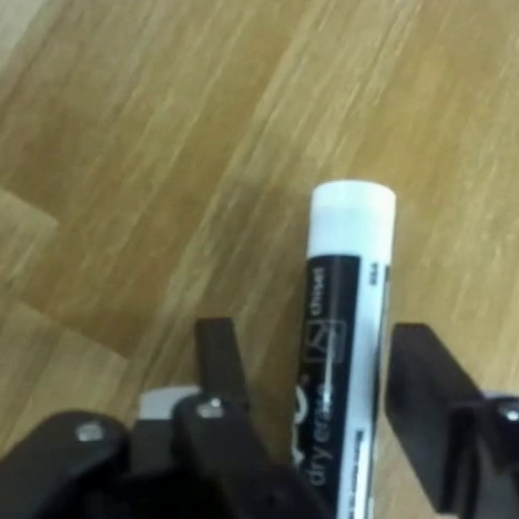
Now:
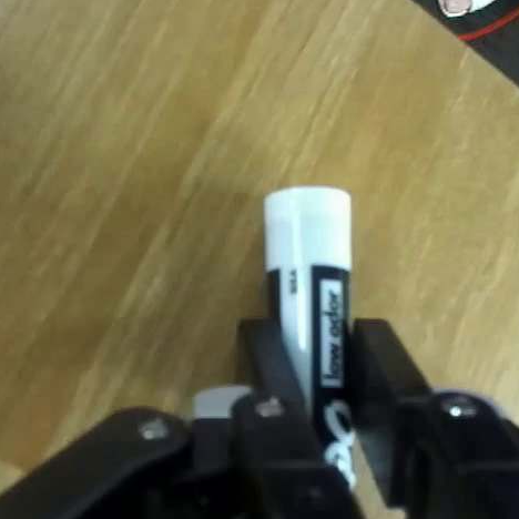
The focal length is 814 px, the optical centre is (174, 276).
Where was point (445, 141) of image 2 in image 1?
[508, 72]
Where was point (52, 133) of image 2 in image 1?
[140, 57]
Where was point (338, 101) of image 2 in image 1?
[404, 33]
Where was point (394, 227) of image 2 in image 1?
[460, 151]
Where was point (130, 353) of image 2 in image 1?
[213, 256]
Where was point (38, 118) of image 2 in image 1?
[127, 43]
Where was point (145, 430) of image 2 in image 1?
on the gripper
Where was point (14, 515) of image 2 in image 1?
on the gripper
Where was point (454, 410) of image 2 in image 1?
on the gripper
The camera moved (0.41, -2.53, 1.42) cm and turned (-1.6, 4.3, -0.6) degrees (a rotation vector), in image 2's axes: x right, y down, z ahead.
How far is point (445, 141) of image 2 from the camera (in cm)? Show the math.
Same point in image 1: (508, 72)
Lens distortion: small
Corrected for the turn = (508, 72) rotated by (1.6, -4.3, 0.6) degrees = (443, 57)
Parallax in y = 57 - 141 = -84 px
Pixels from centre = 57 - 276 = -219 px
Depth = (focal length * move down - pixels from centre * move ahead) / parallax = (814 * (-2.53) - (-219) * 1.42) / (-84) = (-2059.42 - (-310.98)) / (-84) = -1748.44 / (-84) = 20.8 cm
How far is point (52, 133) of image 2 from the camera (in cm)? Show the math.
Same point in image 1: (140, 57)
Lens distortion: small
Corrected for the turn = (140, 57) rotated by (1.6, -4.3, 0.6) degrees = (80, 30)
Parallax in y = 30 - 133 = -103 px
Pixels from centre = 30 - 276 = -246 px
Depth = (focal length * move down - pixels from centre * move ahead) / parallax = (814 * (-2.53) - (-246) * 1.42) / (-103) = (-2059.42 - (-349.32)) / (-103) = -1710.1 / (-103) = 16.6 cm
